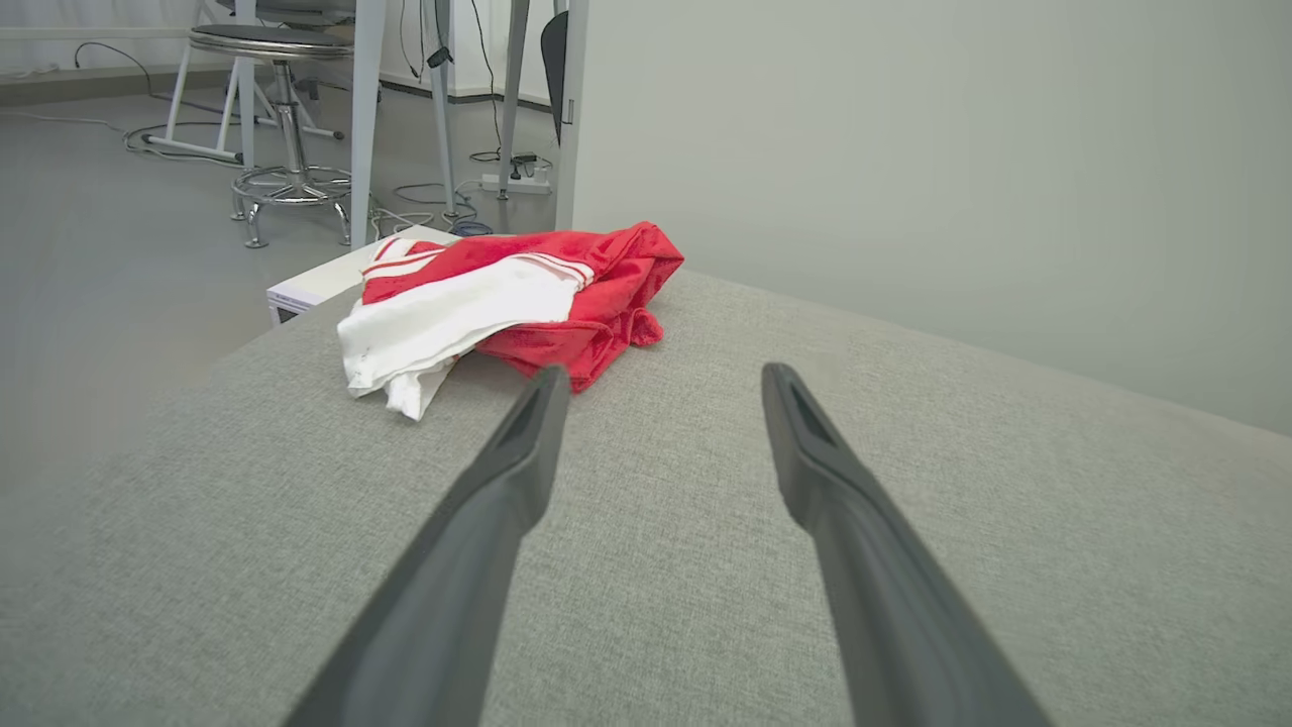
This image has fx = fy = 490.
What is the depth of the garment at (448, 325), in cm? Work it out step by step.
Actual size ≈ 18.9 cm
Endpoints: (338, 332), (648, 313)
Size in pixels = √((648 - 338)² + (332 - 313)²) = 311 px
Depth = focal length · actual size / size in pixels = 490 · 18.9 / 311 = 29.8 cm
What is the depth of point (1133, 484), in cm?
30.8
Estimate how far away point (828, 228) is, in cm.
67.7
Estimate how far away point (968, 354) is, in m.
0.44
